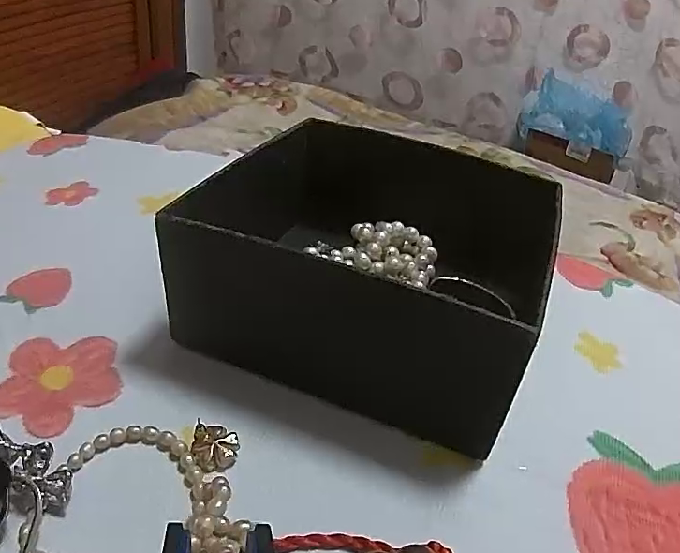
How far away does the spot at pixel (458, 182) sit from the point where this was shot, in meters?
0.270

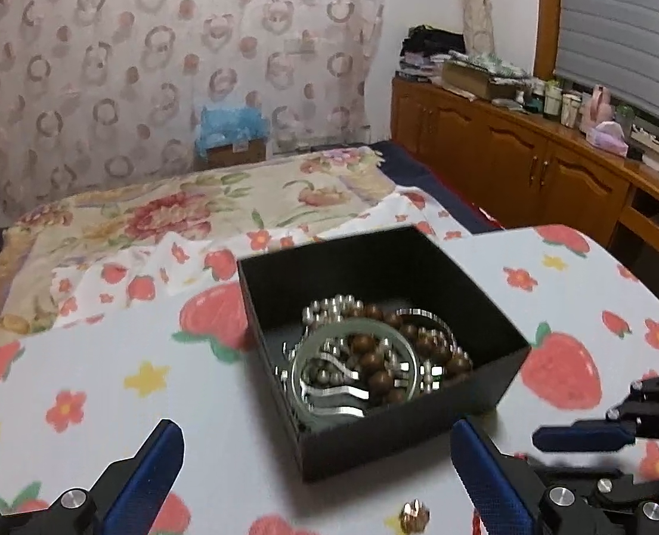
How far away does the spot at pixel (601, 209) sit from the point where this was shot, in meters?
1.038

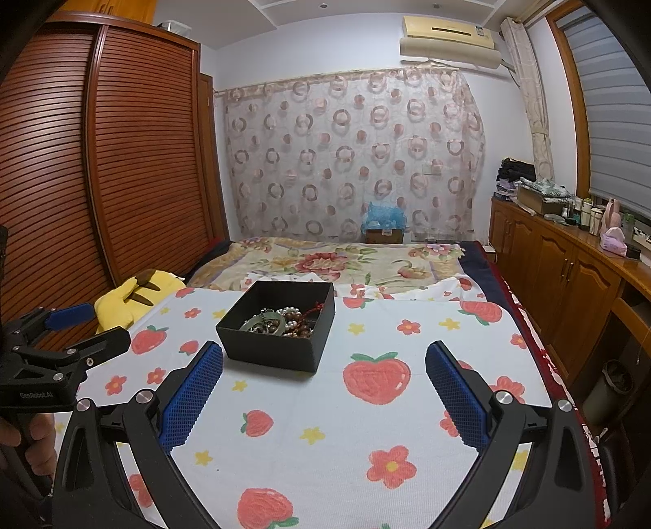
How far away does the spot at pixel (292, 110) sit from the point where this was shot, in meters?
1.826

